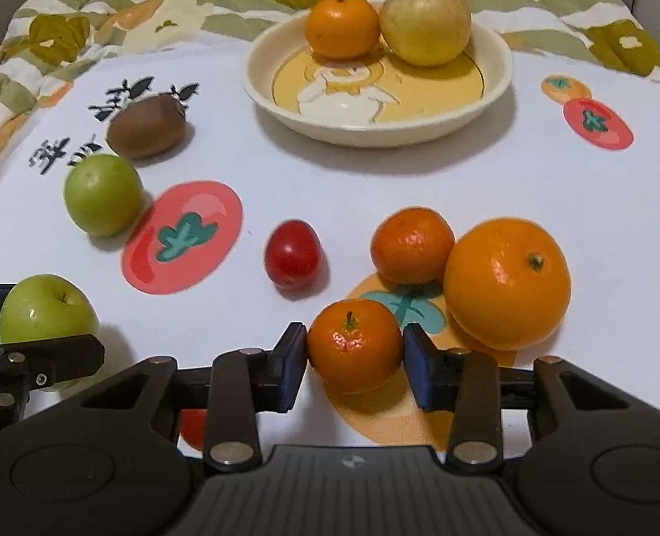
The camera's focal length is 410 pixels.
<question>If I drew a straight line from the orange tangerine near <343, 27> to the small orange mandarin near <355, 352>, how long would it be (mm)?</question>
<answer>256</answer>
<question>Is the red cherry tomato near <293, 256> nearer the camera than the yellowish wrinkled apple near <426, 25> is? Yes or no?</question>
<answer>yes</answer>
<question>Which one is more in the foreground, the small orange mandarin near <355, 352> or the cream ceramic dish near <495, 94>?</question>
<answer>small orange mandarin</answer>
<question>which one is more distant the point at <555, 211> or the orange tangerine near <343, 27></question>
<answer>orange tangerine near <343, 27></answer>
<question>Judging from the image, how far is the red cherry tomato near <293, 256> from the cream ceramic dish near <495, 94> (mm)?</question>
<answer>157</answer>
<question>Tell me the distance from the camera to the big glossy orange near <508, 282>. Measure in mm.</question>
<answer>150</answer>
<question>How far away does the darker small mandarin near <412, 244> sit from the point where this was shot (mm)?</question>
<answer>181</answer>
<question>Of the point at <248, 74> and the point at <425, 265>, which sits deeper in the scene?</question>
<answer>point at <248, 74></answer>
